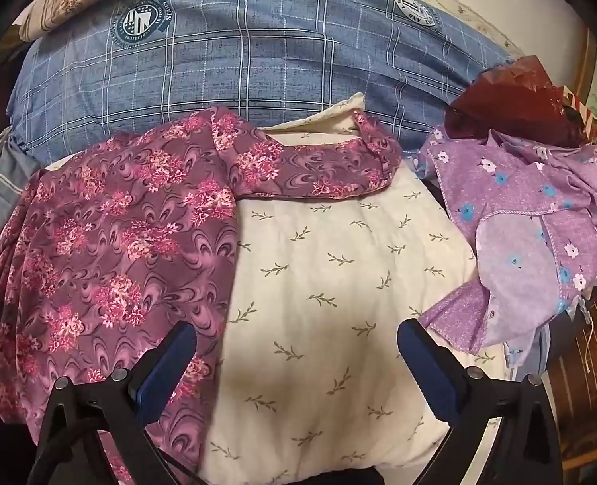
Query: Can you tell me whether the surface at x=375, y=57 or the surface at x=114, y=159 is closer to the camera?
Result: surface at x=114, y=159
Query: Give me the range from the camera to the surface at x=248, y=276. Give it in cm.
Result: 23.6
Query: Which is further off, the surface at x=323, y=377 or the surface at x=212, y=169?
Result: surface at x=212, y=169
